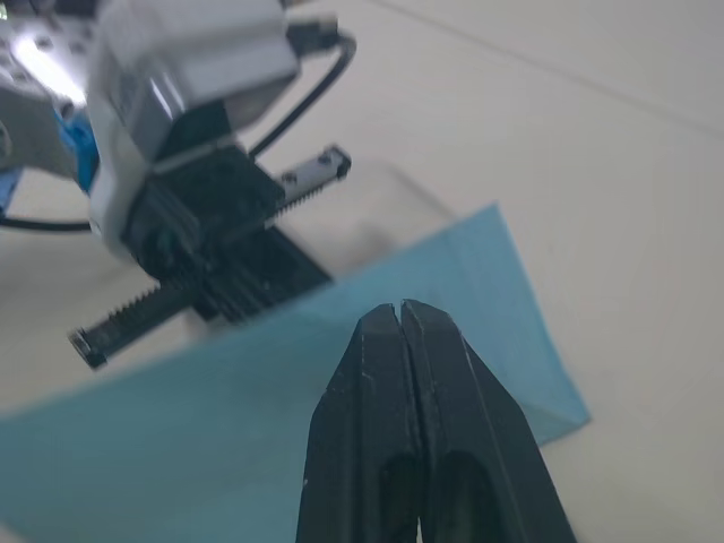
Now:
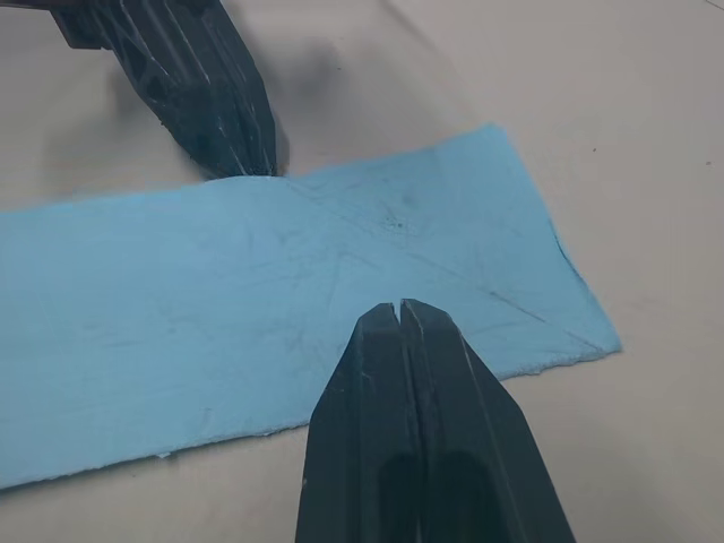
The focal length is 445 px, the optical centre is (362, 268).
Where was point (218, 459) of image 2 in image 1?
out of view
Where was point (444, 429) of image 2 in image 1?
on the gripper
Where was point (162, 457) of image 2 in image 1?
out of view
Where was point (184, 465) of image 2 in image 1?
out of view
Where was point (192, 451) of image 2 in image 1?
out of view
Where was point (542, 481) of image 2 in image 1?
on the gripper
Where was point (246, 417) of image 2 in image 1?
out of view
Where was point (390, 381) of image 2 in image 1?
on the gripper
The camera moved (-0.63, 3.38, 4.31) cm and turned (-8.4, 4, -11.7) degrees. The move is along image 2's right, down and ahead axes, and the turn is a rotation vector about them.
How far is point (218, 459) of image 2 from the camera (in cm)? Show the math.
Same point in image 1: out of view, so can't triangulate
Depth by eye ≈ 8.9 cm
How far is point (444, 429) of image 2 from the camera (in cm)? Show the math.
Same point in image 1: it moves with the camera, so can't triangulate
Depth by eye ≈ 6.0 cm
